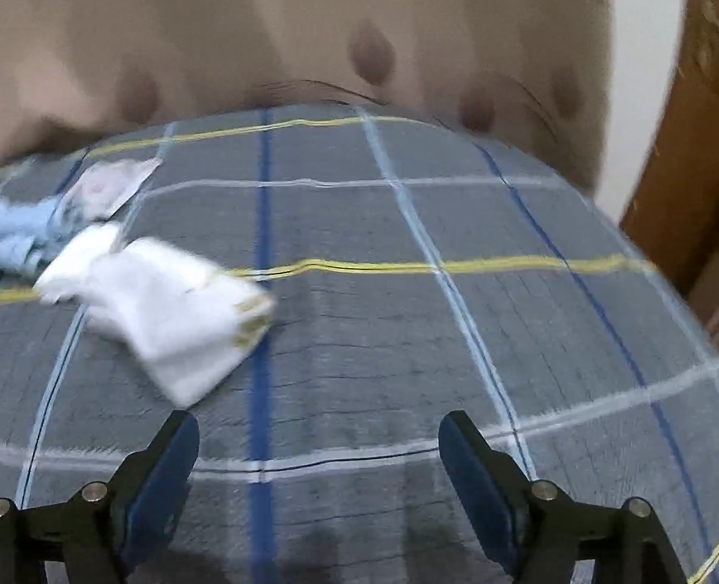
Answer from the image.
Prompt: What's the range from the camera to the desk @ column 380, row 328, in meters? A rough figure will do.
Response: 0.18 m

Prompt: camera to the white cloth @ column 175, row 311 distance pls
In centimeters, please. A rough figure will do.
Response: 13 cm

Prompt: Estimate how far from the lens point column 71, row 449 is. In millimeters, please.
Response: 107 mm

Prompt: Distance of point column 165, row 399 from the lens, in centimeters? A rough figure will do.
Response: 13 cm

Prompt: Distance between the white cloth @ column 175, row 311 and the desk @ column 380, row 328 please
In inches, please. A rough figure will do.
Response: 4 in

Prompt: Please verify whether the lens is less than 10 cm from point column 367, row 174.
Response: no

